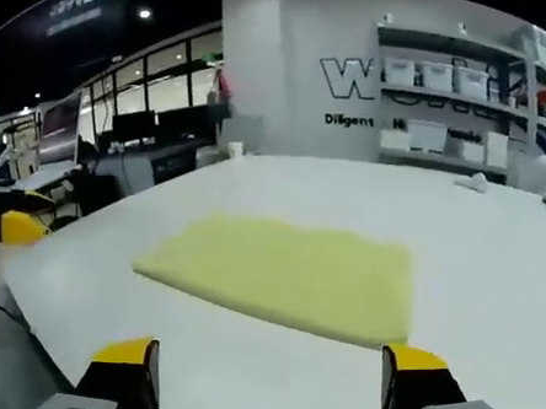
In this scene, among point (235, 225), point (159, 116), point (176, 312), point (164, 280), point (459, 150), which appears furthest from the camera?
point (159, 116)

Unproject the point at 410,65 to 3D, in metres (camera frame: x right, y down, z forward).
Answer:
(1.143, -1.189, 1.744)

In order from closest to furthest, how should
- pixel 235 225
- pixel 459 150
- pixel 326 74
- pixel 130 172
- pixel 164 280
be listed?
1. pixel 164 280
2. pixel 235 225
3. pixel 459 150
4. pixel 130 172
5. pixel 326 74

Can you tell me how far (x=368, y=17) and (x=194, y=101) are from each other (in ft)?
9.040

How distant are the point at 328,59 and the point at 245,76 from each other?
3.035 feet

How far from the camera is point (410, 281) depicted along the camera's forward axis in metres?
0.297

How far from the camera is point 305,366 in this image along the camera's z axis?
195 mm

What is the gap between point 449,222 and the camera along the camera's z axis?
0.475 metres

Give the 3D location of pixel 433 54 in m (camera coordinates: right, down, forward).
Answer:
(1.668, -1.610, 2.010)

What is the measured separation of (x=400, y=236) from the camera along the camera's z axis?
425mm

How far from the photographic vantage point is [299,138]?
9.353 feet

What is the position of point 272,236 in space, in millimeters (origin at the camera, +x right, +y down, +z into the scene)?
(-1, 54, 437)

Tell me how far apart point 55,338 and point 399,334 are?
386mm

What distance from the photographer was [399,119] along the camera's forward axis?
7.873 ft

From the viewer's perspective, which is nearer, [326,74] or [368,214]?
[368,214]

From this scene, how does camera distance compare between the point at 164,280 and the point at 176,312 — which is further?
the point at 164,280

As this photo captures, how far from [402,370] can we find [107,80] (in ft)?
20.038

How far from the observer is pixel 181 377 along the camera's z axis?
18.0 centimetres

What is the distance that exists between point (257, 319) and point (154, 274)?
0.557 ft

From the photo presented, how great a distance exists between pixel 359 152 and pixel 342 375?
8.936 ft

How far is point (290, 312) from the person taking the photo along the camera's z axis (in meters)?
0.262

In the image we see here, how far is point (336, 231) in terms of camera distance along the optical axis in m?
0.448
